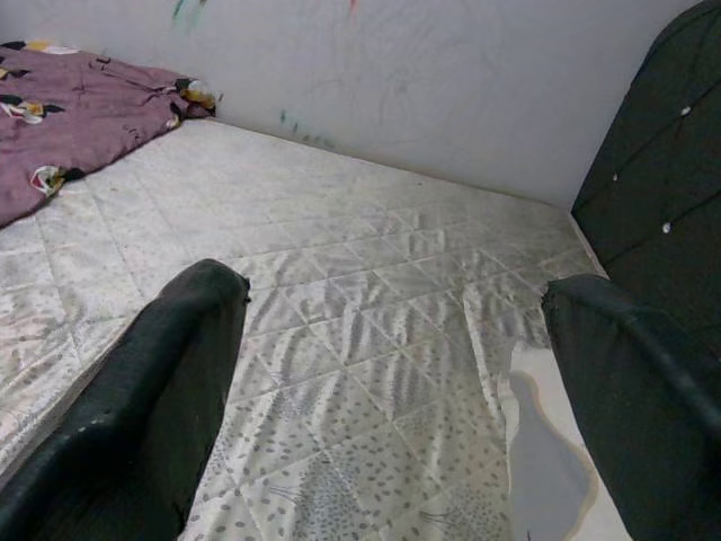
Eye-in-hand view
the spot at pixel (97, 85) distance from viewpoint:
118.2 cm
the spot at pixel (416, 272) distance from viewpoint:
84.3 cm
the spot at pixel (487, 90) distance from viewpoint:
115.2 cm
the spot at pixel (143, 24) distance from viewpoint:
121.8 cm
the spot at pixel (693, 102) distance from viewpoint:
83.1 cm
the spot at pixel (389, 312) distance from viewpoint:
73.0 cm
